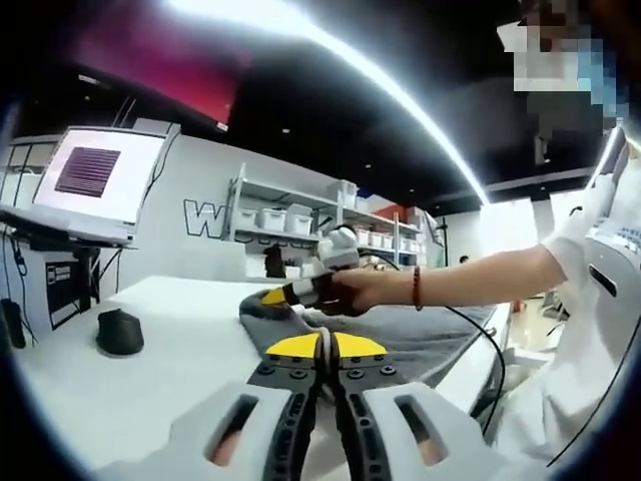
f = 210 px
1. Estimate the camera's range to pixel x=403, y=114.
2214 mm
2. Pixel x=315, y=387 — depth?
66 mm
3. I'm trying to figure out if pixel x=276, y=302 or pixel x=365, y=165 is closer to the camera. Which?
Pixel x=276, y=302
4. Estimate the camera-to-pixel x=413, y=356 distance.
205 mm
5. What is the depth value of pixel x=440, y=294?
274 mm
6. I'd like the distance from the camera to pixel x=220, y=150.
2613 mm
